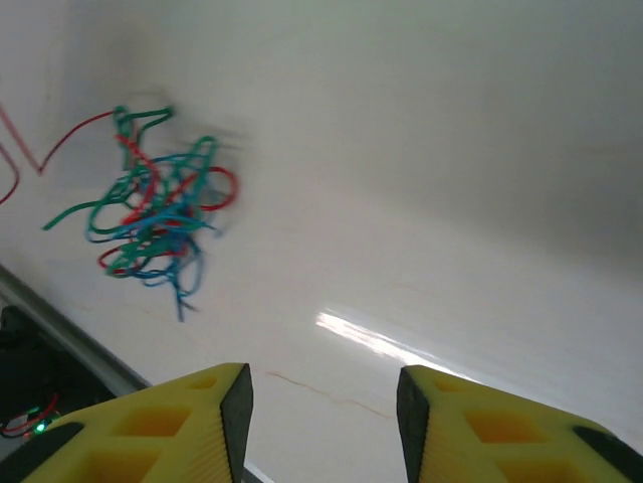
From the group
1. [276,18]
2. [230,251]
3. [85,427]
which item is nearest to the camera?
[85,427]

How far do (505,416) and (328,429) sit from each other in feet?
0.532

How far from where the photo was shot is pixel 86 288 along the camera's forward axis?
349 millimetres

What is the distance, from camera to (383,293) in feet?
0.628

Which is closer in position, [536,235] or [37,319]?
[536,235]

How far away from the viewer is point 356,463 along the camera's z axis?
20.5 cm

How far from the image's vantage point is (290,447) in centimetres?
22.9

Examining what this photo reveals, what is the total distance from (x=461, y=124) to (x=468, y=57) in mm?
27

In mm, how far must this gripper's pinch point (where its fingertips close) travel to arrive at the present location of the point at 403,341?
102

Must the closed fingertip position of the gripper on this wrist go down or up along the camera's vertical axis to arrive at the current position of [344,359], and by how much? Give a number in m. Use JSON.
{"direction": "down", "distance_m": 0.028}

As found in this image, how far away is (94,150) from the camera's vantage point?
327 millimetres

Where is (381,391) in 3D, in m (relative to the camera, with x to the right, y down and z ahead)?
(0.031, 0.074, 0.195)

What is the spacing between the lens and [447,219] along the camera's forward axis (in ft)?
0.566

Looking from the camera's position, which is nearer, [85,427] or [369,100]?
[85,427]

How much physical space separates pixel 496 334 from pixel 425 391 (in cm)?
10.3

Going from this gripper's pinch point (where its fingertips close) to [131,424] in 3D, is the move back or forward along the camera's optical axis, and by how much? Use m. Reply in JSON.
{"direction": "back", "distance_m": 0.025}

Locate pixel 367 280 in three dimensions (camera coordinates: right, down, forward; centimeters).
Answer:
(2.4, 1.9, 19.6)

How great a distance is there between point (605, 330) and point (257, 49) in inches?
8.49

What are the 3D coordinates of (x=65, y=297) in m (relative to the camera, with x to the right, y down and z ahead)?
(-0.241, 0.053, 0.371)

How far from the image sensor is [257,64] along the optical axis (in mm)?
225

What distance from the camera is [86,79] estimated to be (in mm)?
327

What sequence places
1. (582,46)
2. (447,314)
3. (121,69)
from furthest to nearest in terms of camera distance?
1. (121,69)
2. (447,314)
3. (582,46)

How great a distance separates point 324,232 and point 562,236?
108 millimetres

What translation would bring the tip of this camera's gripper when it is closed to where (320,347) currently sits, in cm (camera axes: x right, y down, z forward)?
(-0.1, 2.4, 11.9)

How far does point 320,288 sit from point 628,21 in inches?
6.46

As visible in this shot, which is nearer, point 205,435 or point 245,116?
point 205,435

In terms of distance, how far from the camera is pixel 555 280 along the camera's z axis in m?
0.151
